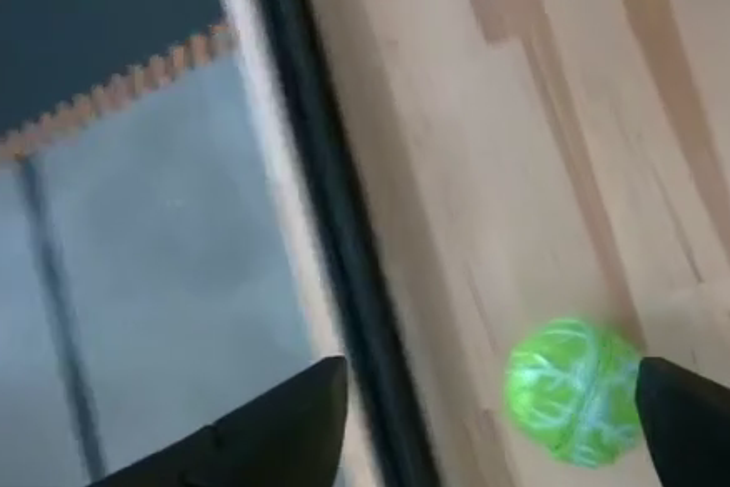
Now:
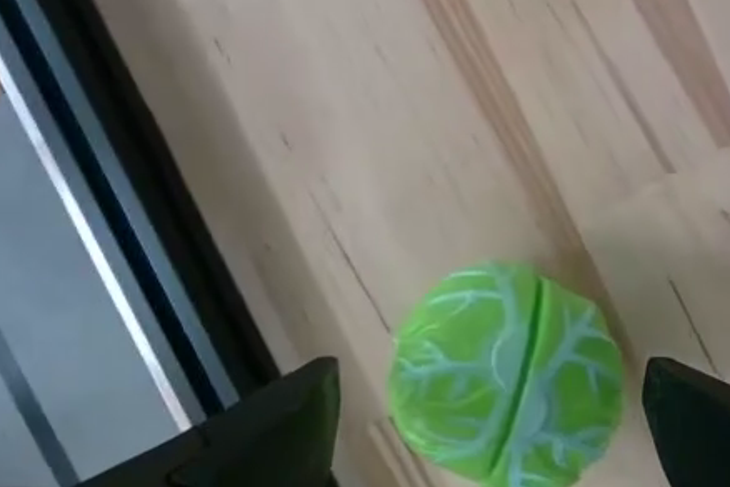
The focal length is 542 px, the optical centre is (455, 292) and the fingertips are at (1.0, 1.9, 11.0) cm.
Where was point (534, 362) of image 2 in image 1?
[598, 378]
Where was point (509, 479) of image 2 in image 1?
[573, 449]
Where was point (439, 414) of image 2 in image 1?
[539, 398]
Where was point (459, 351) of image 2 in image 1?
[558, 363]
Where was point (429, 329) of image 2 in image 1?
[541, 348]
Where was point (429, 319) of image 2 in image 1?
[543, 343]
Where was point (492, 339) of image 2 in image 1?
[578, 360]
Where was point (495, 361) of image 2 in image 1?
[579, 373]
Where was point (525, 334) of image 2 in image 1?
[595, 361]
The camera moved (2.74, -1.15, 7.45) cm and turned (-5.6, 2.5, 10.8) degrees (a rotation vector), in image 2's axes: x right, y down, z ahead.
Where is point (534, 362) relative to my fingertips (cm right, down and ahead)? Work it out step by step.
Match in image 1: (598, 378)
Lens distortion: small
Without the rotation = (598, 378) rotated by (5.6, -2.5, -10.8) degrees = (580, 299)
Shift in y = 299 - 362 = -63 px
Pixels from centre = 299 - 292 = 7 px
Depth = (focal length * move down - pixels from centre * move ahead) / shift = (542 * (-1.15) - 7 * 7.45) / (-63) = (-623.3 - 52.15) / (-63) = -675.45 / (-63) = 10.7 cm
Right of the camera = (x - centre x) * depth / focal length = (534 - 455) * 10.7 / 542 = 1.6 cm
Down from the camera = (y - centre y) * depth / focal length = (362 - 292) * 10.7 / 542 = 1.4 cm
From the fingertips = (right, down, depth) - fingertips = (1.6, 1.4, 10.7) - (1.0, 1.9, 11.0) = (0.6, -0.5, -0.3) cm
Between the fingers? yes
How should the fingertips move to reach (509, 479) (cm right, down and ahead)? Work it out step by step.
Match in image 1: (573, 449)
Lens distortion: small
Without the rotation = (573, 449) rotated by (5.6, -2.5, -10.8) degrees = (568, 370)
Shift in y = 370 - 479 = -109 px
Pixels from centre = 370 - 292 = 78 px
Depth = (focal length * move down - pixels from centre * move ahead) / shift = (542 * (-1.15) - 78 * 7.45) / (-109) = (-623.3 - 581.1) / (-109) = -1204.4 / (-109) = 11.0 cm
Right of the camera = (x - centre x) * depth / focal length = (509 - 455) * 11.0 / 542 = 1.1 cm
Down from the camera = (y - centre y) * depth / focal length = (479 - 292) * 11.0 / 542 = 3.8 cm
From the fingertips = (right, down, depth) - fingertips = (1.1, 3.8, 11.0) - (1.0, 1.9, 11.0) = (0.1, 1.9, 0.0) cm
Between the fingers? no
